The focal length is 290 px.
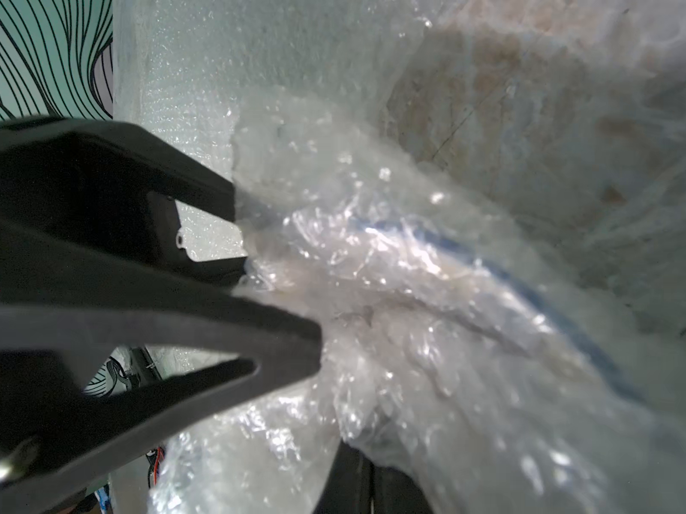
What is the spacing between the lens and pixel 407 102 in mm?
115

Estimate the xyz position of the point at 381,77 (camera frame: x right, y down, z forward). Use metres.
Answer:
(0.017, -0.072, 0.123)

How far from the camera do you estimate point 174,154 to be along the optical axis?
0.102 metres

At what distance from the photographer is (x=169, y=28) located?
0.272 metres

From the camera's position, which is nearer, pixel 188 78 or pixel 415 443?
pixel 415 443

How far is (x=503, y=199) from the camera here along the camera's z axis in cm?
9.4

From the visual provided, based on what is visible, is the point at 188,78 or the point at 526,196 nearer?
the point at 526,196

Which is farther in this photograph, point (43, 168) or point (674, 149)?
point (43, 168)

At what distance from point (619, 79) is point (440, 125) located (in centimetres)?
5.1

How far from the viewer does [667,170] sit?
6.8cm

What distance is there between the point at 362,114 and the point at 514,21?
6.3 cm

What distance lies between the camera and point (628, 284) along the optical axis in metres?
0.075

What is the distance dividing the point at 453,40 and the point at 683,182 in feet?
0.264

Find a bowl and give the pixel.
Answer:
[521, 285]

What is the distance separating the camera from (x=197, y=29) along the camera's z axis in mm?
234

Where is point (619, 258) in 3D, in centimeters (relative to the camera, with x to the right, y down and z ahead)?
(7.9, 0.0, 7.6)

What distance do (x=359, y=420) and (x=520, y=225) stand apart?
0.076 metres

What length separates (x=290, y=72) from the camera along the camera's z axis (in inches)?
6.35
